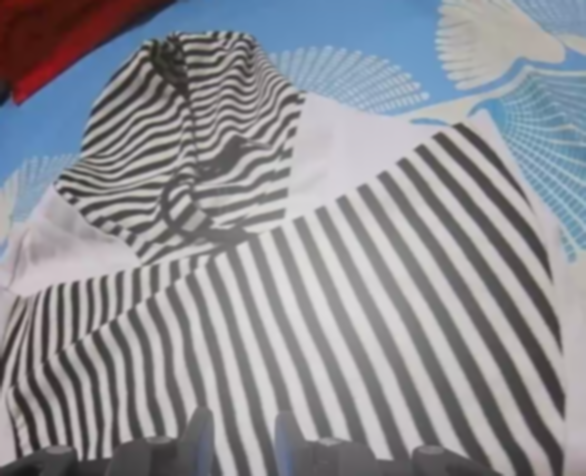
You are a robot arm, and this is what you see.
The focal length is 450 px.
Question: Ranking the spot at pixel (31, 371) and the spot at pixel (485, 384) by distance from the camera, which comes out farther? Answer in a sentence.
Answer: Of the spot at pixel (31, 371) and the spot at pixel (485, 384), the one sitting further away is the spot at pixel (31, 371).

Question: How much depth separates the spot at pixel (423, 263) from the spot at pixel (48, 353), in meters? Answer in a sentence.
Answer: Depth-wise, the spot at pixel (48, 353) exceeds the spot at pixel (423, 263) by 0.064 m.

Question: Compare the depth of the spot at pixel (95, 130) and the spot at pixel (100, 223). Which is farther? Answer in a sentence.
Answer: Of the spot at pixel (95, 130) and the spot at pixel (100, 223), the more remote from the camera is the spot at pixel (95, 130).

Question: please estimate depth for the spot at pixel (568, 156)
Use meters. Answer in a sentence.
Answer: Measured from the camera, the spot at pixel (568, 156) is 0.263 m away.

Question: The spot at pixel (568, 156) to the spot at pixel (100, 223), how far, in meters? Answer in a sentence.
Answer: The segment joining the spot at pixel (568, 156) and the spot at pixel (100, 223) has a length of 0.353 m.

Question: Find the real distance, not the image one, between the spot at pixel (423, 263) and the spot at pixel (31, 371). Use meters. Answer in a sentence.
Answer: The spot at pixel (423, 263) and the spot at pixel (31, 371) are 0.292 m apart.

